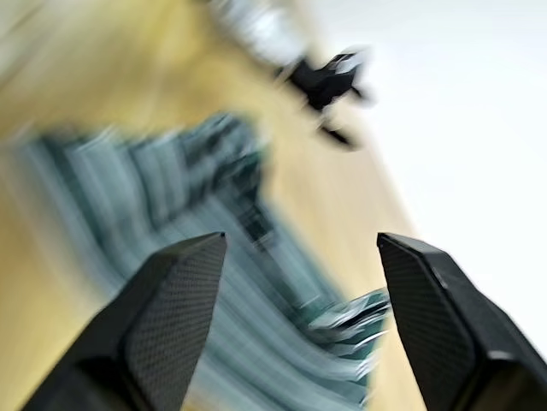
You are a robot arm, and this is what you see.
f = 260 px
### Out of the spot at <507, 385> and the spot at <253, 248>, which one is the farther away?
The spot at <253, 248>.

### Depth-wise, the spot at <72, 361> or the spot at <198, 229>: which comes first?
The spot at <72, 361>.

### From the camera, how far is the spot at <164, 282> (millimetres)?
61 mm.

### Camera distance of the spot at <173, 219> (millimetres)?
232 mm.

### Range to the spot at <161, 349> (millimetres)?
60 mm.

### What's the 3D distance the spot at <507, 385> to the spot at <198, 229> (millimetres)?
234 mm.

